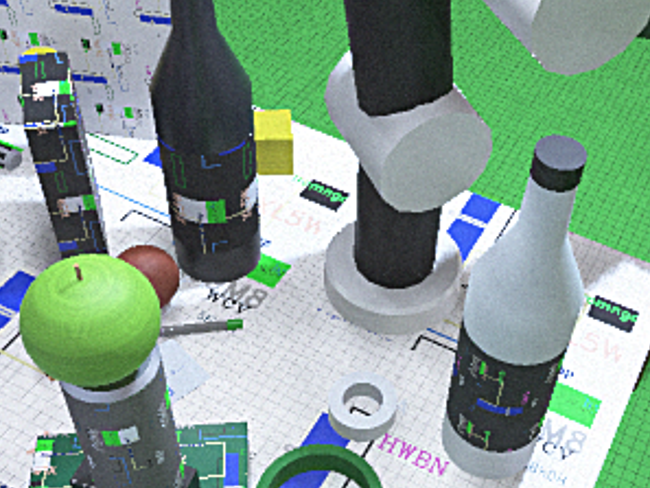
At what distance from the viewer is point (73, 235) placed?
809 mm

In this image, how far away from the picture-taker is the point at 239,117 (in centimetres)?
72.3

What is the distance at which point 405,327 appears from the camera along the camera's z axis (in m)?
0.791

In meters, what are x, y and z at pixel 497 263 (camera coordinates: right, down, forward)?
(0.107, 0.012, 0.570)

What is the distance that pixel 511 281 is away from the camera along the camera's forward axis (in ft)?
1.848

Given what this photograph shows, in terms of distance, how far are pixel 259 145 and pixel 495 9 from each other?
38.2 cm

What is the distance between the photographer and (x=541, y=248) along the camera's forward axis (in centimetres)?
54.7

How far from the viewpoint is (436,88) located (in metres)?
0.645

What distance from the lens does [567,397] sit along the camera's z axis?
0.757 meters

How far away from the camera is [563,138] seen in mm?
520

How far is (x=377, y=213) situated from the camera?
2.413 ft

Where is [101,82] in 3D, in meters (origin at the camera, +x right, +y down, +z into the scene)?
(-0.209, -0.154, 0.925)

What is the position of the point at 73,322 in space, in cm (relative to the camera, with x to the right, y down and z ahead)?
(-11.7, 3.7, 45.8)
